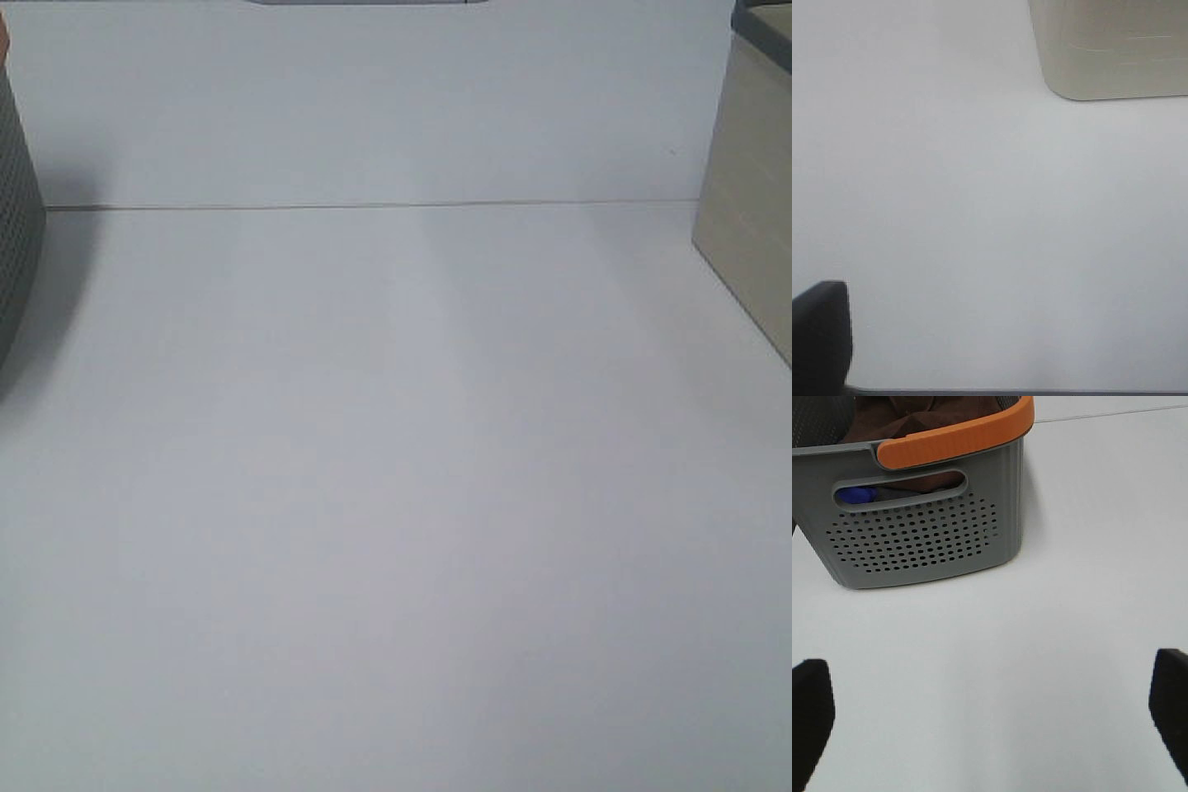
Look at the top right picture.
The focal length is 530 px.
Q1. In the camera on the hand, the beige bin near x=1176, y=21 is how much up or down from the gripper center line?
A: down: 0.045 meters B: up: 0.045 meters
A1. B

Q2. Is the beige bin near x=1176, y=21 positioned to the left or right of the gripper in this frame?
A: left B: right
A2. B

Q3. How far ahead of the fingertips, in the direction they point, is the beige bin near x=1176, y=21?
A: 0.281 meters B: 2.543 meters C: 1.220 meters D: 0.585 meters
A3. A

